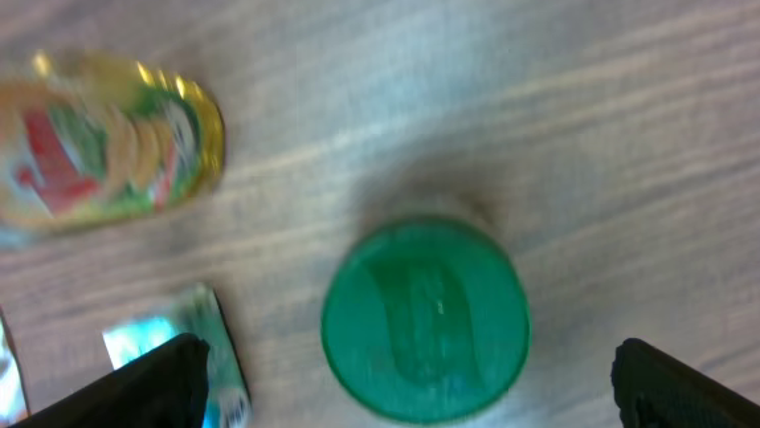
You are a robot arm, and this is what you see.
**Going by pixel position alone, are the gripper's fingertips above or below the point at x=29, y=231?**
In the picture, the gripper's fingertips are below the point at x=29, y=231.

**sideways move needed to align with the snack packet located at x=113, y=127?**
I need to move sideways to line up with the snack packet located at x=113, y=127, and the move is 0.099 metres to the left.

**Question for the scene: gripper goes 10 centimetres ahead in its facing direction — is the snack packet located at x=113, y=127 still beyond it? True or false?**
False

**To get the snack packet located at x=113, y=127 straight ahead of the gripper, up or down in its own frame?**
In the gripper's own frame, the vertical direction toward the snack packet located at x=113, y=127 is up.

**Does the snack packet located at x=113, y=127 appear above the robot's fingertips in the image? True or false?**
True.

